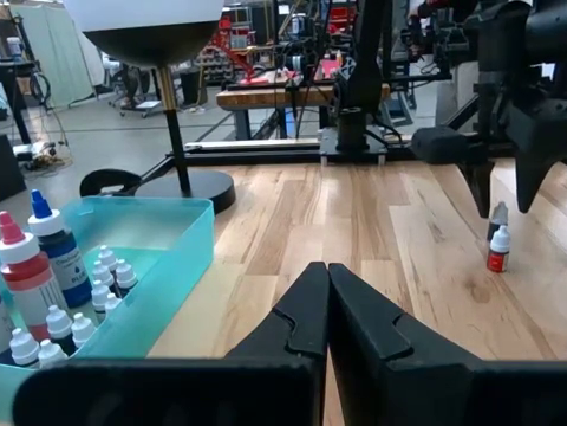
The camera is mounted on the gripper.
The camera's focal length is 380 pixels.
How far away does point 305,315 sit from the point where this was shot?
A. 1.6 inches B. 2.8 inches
B
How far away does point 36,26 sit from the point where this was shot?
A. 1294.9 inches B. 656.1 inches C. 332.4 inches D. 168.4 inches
D
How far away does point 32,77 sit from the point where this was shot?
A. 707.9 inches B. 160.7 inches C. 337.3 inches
B
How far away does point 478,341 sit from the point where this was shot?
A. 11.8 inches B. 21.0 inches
A
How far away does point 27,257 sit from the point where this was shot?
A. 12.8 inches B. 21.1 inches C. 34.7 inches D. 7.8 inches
A
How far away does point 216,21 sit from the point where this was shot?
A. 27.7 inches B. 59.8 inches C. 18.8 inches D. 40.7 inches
C
